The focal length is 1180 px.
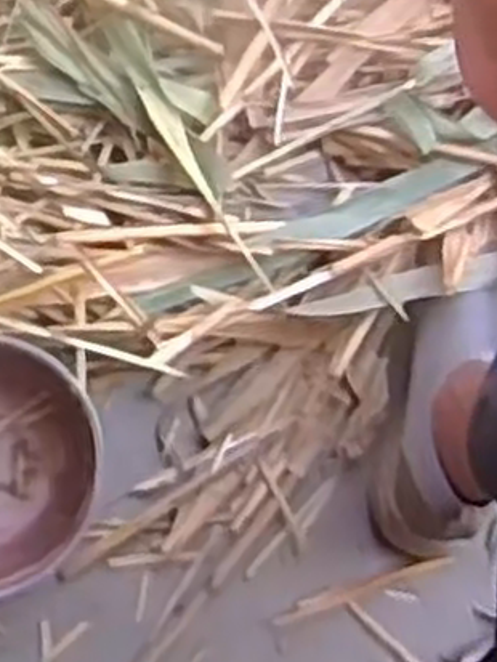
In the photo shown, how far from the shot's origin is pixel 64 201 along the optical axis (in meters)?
0.81

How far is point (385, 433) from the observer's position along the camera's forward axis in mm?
854

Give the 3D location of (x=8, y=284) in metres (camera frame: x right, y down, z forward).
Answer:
(-0.159, -0.031, 0.781)

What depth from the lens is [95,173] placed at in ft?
2.66

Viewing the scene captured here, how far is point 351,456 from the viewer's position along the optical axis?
860 millimetres

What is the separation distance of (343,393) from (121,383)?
0.517ft

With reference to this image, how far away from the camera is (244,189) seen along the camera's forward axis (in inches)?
33.48

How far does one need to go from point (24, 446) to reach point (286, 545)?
0.644 ft

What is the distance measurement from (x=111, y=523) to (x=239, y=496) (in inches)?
3.58

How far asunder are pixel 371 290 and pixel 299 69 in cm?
16.8

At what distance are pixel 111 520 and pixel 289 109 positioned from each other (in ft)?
1.02

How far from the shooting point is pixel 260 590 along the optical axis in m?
0.85

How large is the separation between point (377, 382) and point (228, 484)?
0.416 feet

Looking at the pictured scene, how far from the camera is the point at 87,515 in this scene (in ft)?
2.66

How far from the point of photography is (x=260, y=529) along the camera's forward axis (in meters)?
0.85

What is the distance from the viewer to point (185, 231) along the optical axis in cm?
82.8

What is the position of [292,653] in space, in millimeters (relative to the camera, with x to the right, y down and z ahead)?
(30, 221, 859)

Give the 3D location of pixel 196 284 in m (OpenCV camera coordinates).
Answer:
(-0.036, -0.033, 0.821)
